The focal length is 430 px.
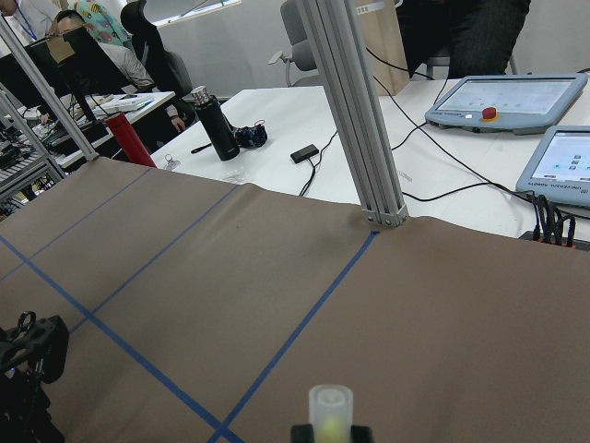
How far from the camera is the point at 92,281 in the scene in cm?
86.0

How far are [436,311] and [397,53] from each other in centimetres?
95.4

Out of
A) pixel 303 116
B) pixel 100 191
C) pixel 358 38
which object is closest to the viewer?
pixel 358 38

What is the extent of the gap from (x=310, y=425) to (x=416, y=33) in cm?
152.3

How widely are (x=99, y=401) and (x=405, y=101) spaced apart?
1.057 meters

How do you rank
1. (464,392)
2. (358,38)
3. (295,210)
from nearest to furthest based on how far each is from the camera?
(464,392) → (358,38) → (295,210)

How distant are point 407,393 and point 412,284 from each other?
15.2 centimetres

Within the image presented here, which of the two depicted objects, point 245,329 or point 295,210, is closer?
point 245,329

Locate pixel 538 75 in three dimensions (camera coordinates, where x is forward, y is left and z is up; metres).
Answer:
(1.013, -0.582, 0.346)

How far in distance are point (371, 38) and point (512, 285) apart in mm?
914

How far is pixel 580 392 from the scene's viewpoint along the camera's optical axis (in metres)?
0.394

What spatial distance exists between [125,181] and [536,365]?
1.106 metres

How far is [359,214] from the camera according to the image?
71.4cm

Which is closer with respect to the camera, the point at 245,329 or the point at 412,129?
the point at 245,329

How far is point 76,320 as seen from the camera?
2.527 feet

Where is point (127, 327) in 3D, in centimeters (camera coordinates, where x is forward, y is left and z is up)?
(70.5, 27.8, -17.8)

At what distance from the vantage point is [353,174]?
0.639 m

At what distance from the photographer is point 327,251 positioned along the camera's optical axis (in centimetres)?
67.5

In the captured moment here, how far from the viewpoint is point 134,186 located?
1.167 meters

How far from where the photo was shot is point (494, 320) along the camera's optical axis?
18.95 inches

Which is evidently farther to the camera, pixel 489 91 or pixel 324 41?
pixel 489 91

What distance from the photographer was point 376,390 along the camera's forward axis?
467mm

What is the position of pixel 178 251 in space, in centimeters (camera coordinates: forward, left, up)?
(83.2, 22.9, -6.2)
